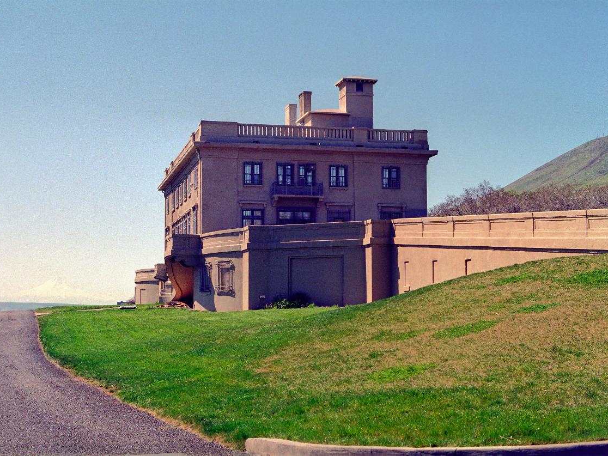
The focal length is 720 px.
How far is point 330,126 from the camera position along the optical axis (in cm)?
5995

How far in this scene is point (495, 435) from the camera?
10.3 metres

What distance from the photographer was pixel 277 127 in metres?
54.1

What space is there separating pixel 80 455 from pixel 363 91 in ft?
174

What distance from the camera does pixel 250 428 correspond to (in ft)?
40.3

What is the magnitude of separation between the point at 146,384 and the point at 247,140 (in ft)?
120

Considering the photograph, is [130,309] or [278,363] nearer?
[278,363]

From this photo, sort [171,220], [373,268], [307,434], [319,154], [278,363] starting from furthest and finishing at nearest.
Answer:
[171,220] → [319,154] → [373,268] → [278,363] → [307,434]

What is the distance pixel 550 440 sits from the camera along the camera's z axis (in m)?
9.91

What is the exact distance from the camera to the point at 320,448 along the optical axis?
1038 centimetres

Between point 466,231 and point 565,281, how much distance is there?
13.0 m

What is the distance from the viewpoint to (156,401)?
1596 cm

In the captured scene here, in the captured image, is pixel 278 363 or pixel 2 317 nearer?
pixel 278 363

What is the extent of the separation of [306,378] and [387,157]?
134 feet

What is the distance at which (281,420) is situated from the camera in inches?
491

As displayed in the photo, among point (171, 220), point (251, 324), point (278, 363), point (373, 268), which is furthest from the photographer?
point (171, 220)

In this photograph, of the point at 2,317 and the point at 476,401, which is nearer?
the point at 476,401

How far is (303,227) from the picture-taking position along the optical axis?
40063mm

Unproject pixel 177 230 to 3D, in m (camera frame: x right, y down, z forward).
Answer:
(-11.98, 0.20, 67.87)

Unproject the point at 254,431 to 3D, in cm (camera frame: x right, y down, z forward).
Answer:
(-84, 342, 1207)

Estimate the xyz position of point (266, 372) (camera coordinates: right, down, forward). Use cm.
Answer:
(-92, 351, 1740)

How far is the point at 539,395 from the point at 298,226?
28.7 meters

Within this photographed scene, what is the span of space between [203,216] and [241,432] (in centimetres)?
4021
